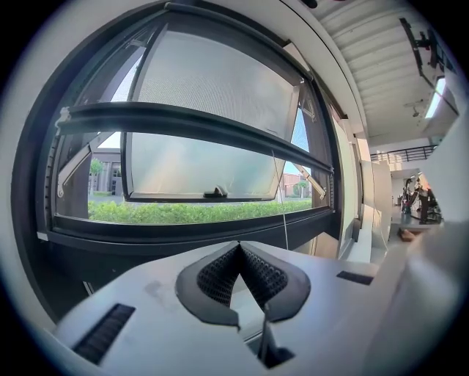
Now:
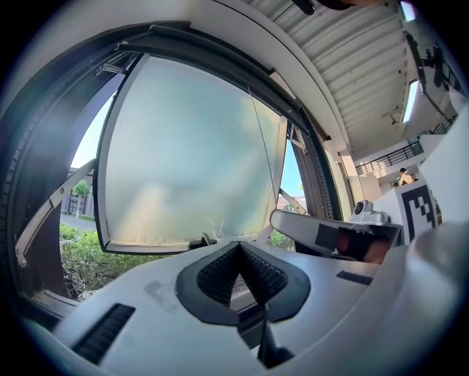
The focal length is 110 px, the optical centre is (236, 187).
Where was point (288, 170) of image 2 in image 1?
[297, 135]
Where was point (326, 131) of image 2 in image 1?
[343, 108]
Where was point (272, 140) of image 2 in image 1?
[284, 108]
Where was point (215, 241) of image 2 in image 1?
[226, 195]
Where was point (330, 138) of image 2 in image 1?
[347, 117]
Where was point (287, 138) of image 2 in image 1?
[298, 107]
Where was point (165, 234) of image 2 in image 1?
[183, 185]
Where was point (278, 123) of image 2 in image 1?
[290, 92]
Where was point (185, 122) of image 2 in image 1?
[202, 88]
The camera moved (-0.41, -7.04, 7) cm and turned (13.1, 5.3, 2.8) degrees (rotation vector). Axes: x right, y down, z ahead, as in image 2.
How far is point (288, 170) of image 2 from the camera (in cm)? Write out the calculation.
In image 1: (297, 135)
Lens distortion: too large to triangulate
Depth ~ 58.7 cm
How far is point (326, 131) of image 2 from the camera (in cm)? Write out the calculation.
In image 1: (343, 108)
Lens distortion: too large to triangulate
Depth ~ 154.0 cm
